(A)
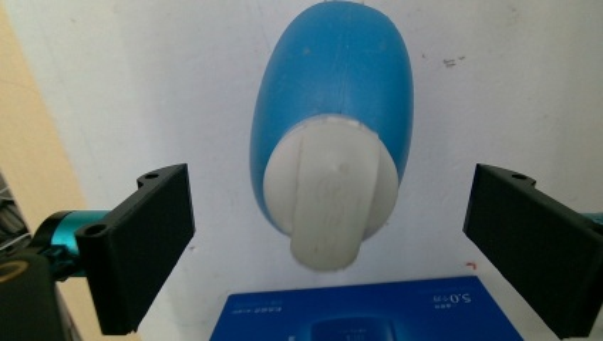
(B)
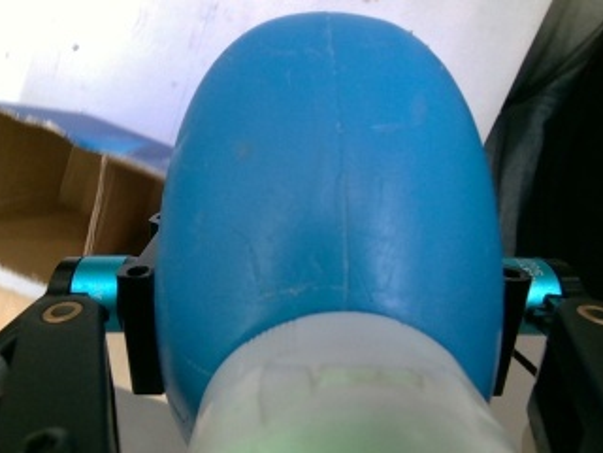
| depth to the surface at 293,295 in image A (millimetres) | 299 |
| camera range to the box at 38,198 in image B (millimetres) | 364 |
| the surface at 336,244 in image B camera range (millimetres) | 68 |
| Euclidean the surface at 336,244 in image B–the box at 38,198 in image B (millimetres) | 389 |
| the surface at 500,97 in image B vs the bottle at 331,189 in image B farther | surface at 500,97 in image B |
